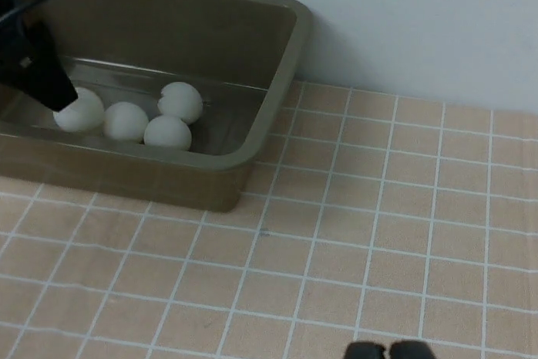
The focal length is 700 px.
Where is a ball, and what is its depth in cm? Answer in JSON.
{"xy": [166, 134], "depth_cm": 60.5}
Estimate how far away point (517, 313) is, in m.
0.540
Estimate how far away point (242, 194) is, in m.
0.605
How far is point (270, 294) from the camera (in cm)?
54.0
